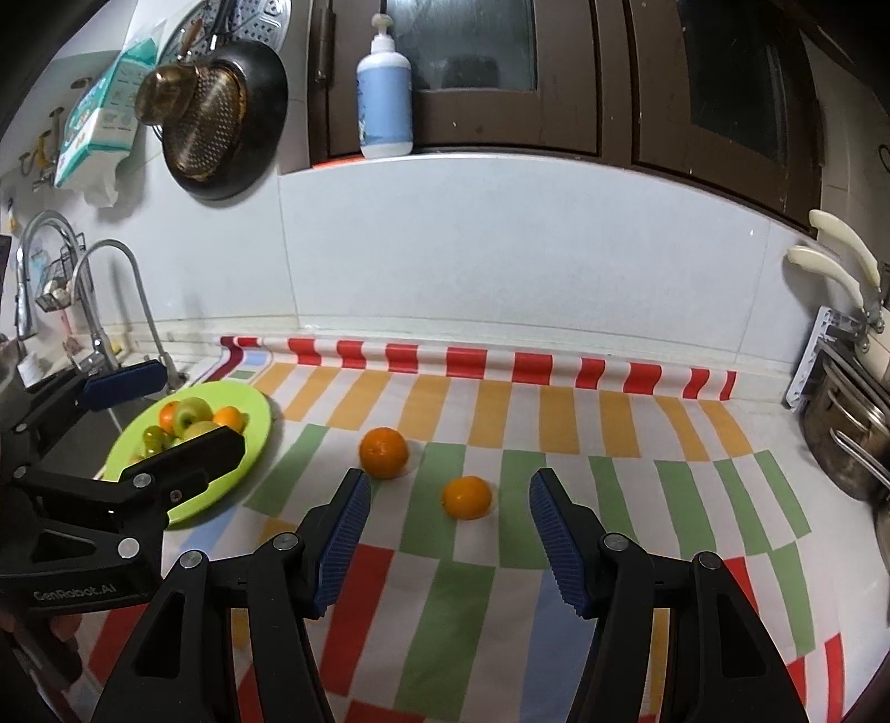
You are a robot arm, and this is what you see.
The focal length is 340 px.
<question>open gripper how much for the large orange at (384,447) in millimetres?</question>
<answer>40 mm</answer>
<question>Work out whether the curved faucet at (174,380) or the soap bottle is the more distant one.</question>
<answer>The farther one is the curved faucet.</answer>
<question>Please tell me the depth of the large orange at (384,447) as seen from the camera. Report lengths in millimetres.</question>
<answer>Depth: 259 mm.</answer>
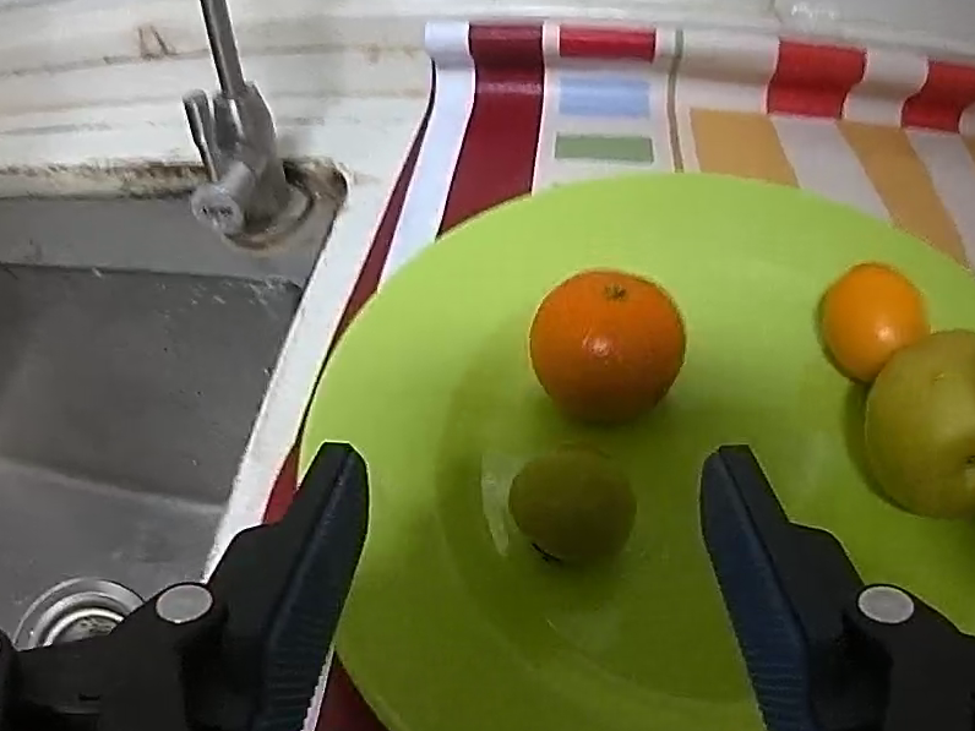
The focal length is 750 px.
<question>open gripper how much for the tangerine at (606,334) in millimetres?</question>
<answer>41 mm</answer>
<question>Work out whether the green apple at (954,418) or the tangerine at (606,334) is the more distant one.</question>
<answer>The farther one is the tangerine.</answer>
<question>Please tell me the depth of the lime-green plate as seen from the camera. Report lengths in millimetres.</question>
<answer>Depth: 141 mm.</answer>
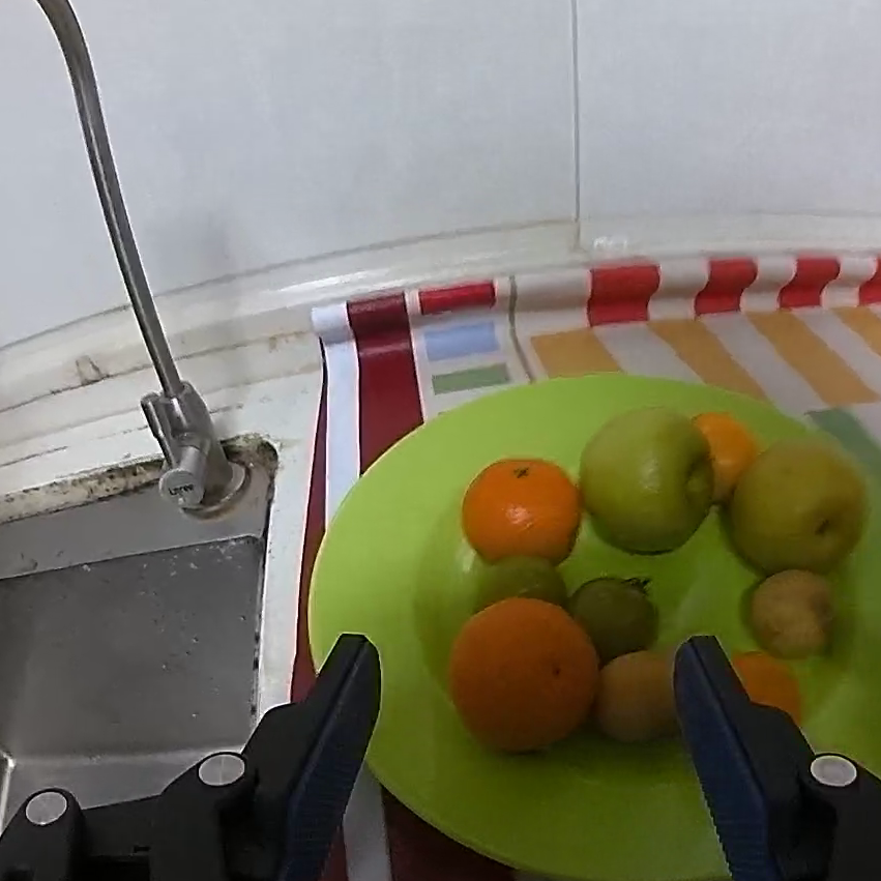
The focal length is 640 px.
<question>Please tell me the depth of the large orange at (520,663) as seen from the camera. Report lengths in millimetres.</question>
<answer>Depth: 154 mm.</answer>
